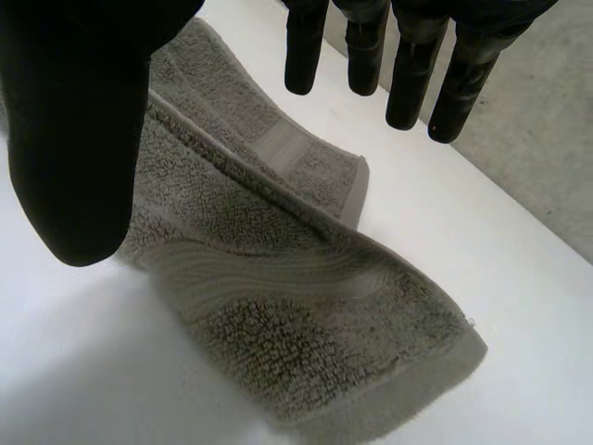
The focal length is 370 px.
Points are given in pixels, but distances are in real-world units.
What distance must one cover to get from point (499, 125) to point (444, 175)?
14.5cm

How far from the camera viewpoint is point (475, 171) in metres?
0.570

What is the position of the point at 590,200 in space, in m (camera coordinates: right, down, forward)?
(0.424, -0.027, 0.516)

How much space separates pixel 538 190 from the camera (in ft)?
1.800

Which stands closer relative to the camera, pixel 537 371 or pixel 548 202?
pixel 537 371

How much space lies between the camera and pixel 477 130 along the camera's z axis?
0.573 meters

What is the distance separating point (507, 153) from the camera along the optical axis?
0.559 meters

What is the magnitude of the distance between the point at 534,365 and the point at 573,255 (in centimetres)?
33.2

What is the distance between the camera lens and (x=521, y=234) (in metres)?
0.482

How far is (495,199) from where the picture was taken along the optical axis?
0.529 m

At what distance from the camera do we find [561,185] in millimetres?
531

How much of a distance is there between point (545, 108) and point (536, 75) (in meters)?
0.049

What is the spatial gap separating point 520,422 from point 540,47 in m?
0.497

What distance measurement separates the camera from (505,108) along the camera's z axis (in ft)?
1.781

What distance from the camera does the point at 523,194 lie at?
22.10 inches

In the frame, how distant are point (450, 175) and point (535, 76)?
7.27 inches

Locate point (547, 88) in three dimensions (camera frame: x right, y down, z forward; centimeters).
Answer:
(35.7, -18.4, 50.7)

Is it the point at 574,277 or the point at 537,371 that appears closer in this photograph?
the point at 537,371

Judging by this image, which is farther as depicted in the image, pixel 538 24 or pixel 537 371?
pixel 538 24

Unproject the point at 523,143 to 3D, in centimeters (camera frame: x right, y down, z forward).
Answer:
(34.6, -11.4, 54.2)

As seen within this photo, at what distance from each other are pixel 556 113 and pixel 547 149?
5.1 cm
